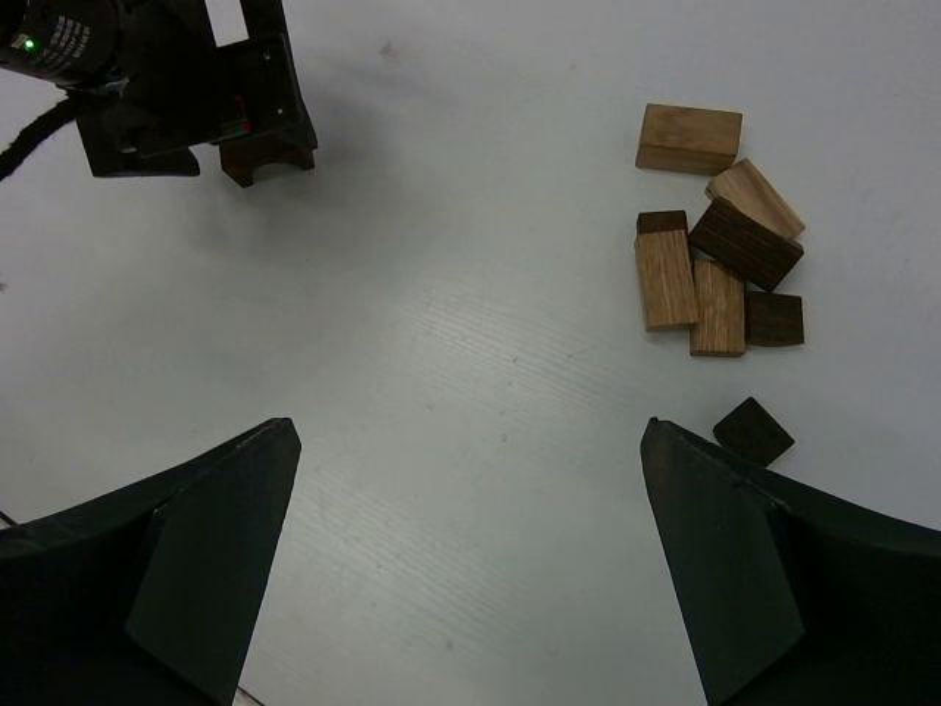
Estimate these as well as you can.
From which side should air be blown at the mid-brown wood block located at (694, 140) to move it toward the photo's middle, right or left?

right

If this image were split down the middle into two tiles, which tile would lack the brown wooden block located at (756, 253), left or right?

left

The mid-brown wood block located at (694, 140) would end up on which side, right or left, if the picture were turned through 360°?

right

